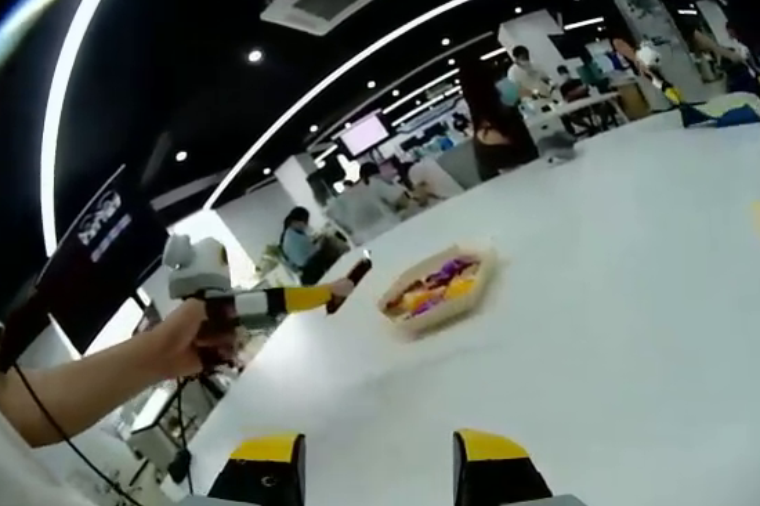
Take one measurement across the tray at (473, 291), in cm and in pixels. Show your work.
Real size ~ 19.7 cm
Opposite edges: (389, 319), (494, 257)
Size in pixels = sqrt((494 - 389)**2 + (319 - 257)**2) = 122 px
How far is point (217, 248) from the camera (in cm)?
29.2
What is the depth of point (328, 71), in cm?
325.7
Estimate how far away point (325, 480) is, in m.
0.268
